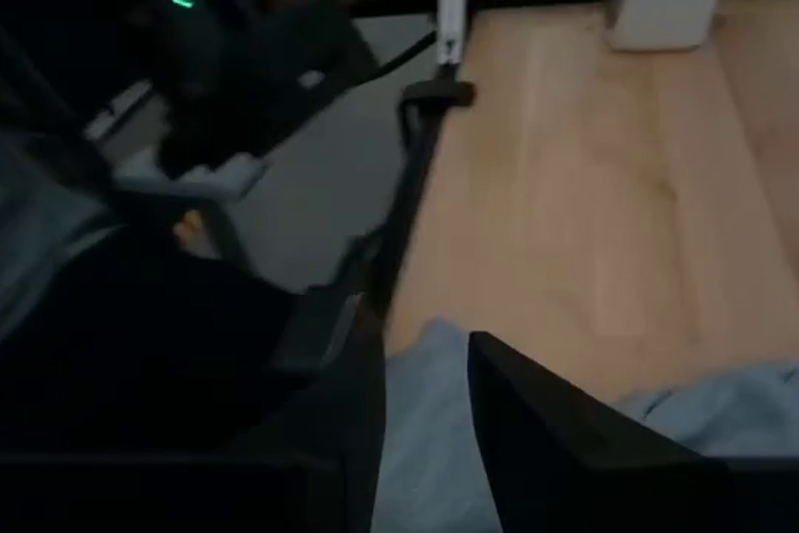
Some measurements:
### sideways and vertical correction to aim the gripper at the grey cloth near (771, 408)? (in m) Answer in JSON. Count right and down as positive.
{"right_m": 0.148, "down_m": 0.066}

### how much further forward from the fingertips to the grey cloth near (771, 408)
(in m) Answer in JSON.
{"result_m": 0.066}

